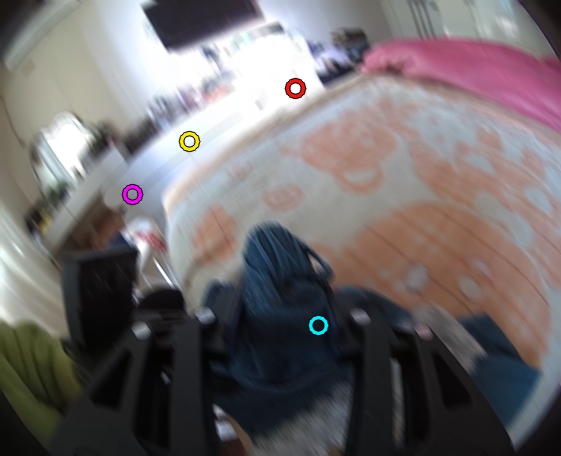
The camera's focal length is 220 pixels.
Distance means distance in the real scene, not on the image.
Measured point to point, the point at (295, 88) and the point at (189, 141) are 83.1 cm apart.
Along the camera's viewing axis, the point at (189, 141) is 115.0 cm out.
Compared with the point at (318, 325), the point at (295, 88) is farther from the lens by 122.6 cm.
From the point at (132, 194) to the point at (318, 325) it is 134.4 cm.
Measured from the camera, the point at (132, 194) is 106.8 cm away.
